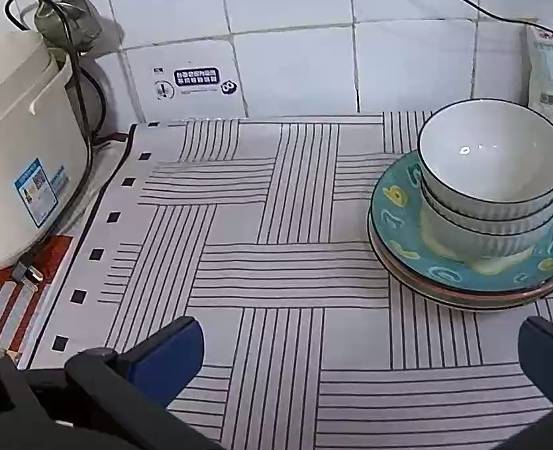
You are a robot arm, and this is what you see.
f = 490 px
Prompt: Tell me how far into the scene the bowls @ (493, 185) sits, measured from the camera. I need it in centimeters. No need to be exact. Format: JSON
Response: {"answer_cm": 36}

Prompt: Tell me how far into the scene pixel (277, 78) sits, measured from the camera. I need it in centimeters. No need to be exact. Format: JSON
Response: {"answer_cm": 60}

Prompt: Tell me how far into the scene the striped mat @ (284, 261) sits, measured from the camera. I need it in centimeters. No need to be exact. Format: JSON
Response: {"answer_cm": 46}

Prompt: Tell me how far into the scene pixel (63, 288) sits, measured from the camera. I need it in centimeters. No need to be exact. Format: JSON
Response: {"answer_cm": 48}

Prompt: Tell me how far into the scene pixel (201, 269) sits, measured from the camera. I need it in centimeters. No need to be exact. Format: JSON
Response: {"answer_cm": 47}

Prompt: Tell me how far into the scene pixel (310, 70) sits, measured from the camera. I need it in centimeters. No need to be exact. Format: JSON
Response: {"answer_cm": 59}

